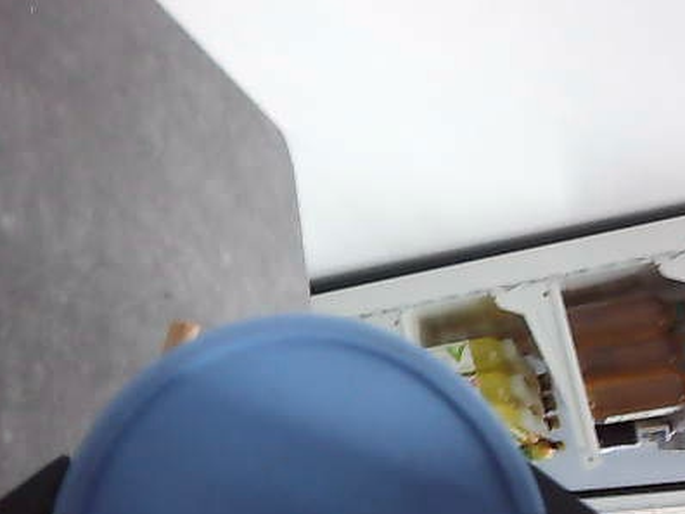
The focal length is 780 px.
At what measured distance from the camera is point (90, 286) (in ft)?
1.73

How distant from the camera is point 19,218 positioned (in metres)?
0.47

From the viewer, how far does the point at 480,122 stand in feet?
3.68

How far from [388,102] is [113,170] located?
51.0 centimetres

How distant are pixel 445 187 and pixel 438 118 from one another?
0.26 meters

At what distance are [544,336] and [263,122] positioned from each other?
3.306ft

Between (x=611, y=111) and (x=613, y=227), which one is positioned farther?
(x=613, y=227)

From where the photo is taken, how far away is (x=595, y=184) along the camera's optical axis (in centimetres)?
142.0

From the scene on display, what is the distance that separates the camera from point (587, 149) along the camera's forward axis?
126.6cm

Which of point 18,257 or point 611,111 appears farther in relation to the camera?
point 611,111

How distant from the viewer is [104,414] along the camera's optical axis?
0.09m

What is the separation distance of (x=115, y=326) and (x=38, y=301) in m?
0.08

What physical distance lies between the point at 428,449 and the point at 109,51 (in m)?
0.60

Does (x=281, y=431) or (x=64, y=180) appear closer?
(x=281, y=431)

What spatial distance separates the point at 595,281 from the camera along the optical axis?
5.772ft

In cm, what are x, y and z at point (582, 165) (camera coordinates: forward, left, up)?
(132.9, -38.9, 14.9)

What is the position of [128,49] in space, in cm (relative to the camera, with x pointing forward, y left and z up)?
(66.1, 18.0, 17.5)

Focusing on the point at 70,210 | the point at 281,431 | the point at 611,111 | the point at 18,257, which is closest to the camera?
the point at 281,431

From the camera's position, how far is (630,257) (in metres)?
1.66

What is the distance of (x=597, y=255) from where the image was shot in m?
1.68

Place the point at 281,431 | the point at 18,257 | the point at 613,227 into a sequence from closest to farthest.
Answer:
the point at 281,431 → the point at 18,257 → the point at 613,227

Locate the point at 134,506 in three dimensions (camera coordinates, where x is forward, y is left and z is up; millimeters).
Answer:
(85, 23, -28)

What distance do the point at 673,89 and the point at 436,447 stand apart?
1134mm
